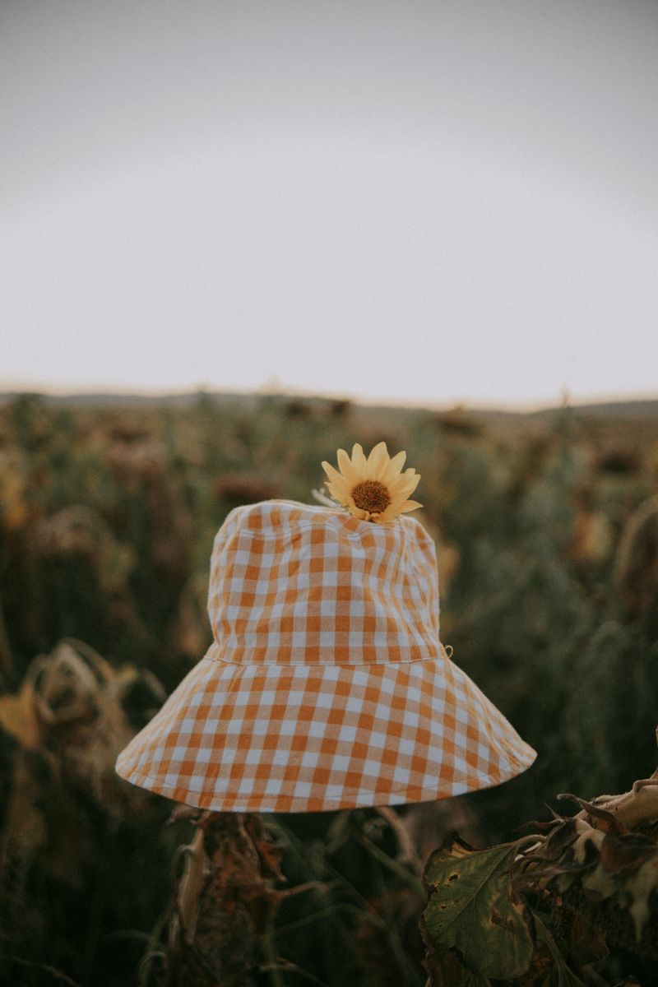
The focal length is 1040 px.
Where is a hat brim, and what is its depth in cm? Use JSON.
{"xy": [324, 736], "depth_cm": 80.7}
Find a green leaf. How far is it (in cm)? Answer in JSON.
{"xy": [478, 908], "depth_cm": 74.0}
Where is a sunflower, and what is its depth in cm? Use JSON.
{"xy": [372, 484], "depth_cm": 93.5}
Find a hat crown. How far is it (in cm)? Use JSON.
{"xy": [321, 587], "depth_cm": 87.1}
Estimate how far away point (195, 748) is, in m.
0.837
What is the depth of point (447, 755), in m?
0.812
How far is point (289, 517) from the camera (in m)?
0.919
